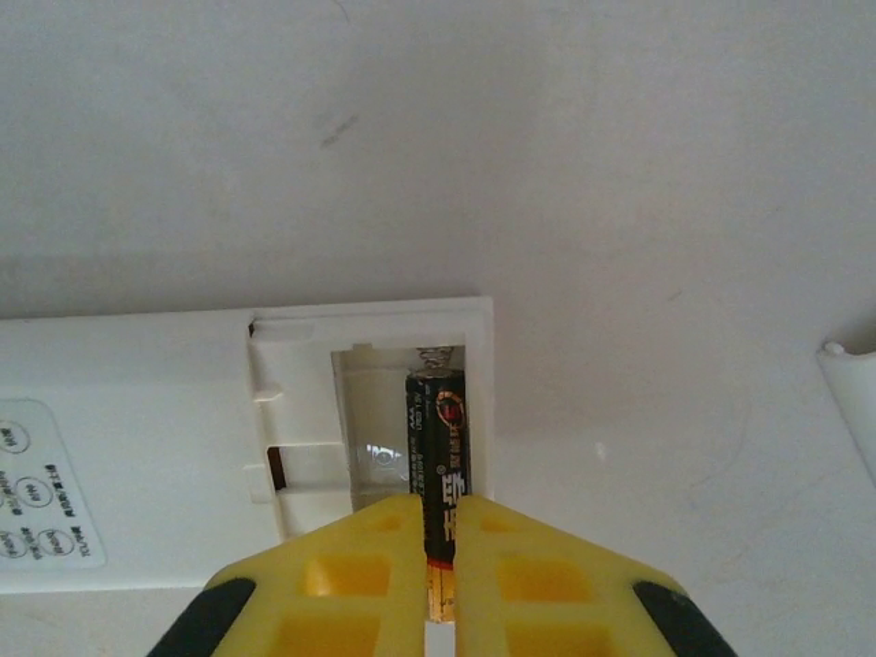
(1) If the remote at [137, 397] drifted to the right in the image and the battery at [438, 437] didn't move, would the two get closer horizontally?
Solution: Yes
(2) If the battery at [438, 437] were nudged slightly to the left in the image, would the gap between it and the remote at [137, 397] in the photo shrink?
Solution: Yes
